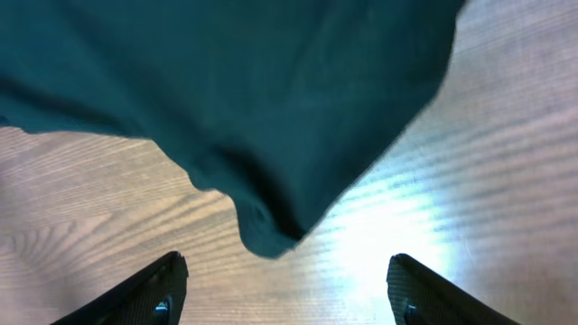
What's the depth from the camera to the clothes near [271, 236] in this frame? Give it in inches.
8.1 inches
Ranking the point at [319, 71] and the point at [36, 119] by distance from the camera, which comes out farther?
The point at [36, 119]
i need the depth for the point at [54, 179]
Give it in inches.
12.6 inches
